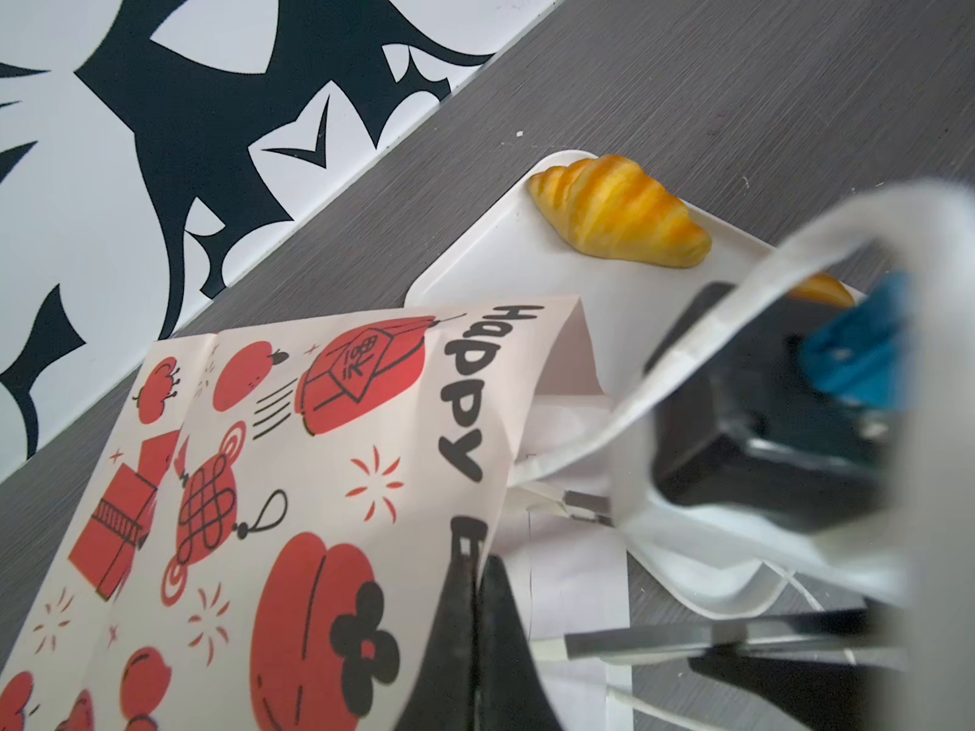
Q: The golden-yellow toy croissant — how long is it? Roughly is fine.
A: About 125 millimeters
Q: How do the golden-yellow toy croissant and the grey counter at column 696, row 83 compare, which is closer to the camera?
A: The golden-yellow toy croissant
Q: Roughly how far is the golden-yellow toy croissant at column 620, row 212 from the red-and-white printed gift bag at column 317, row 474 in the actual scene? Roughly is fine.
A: About 268 millimeters
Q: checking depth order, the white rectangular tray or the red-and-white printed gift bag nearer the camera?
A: The red-and-white printed gift bag
